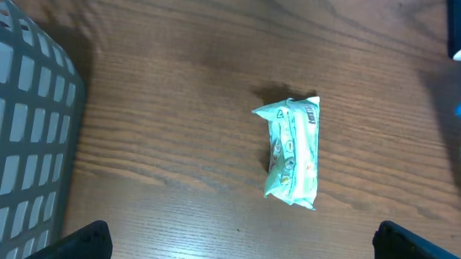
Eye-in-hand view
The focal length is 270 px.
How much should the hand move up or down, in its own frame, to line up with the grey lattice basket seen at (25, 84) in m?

0.023 m up

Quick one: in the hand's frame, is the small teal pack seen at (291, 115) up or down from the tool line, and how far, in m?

0.028 m down

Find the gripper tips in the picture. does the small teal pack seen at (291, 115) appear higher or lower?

higher

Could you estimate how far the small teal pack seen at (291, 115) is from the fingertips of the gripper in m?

0.202 m

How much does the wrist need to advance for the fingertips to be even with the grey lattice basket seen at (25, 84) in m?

0.121 m

